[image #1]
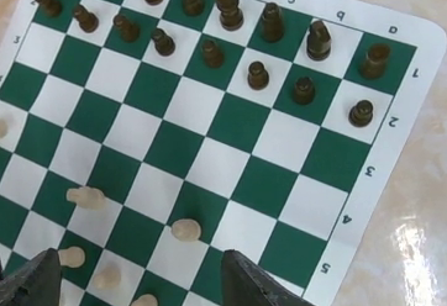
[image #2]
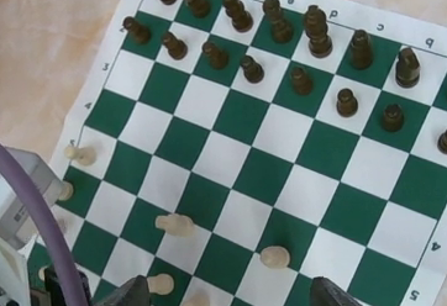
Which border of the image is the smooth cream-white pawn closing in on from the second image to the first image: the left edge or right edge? left edge
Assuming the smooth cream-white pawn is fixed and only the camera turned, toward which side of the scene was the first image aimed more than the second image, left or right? right
